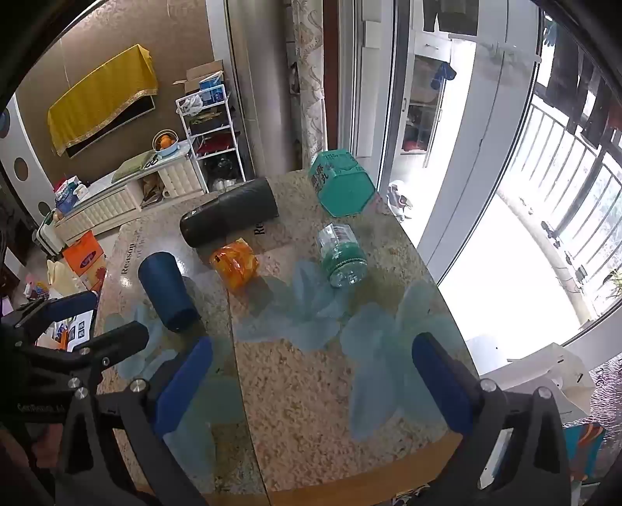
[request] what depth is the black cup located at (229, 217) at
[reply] It's roughly 39.1 cm from the lens.
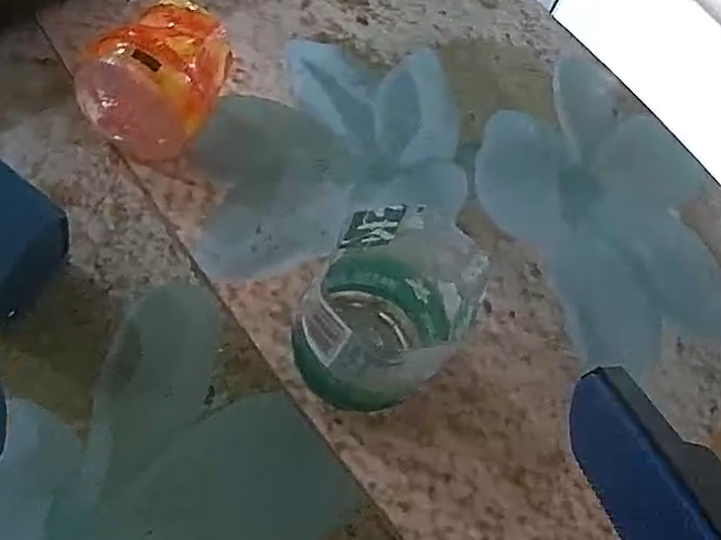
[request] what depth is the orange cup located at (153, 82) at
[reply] It's roughly 29.4 cm from the lens.
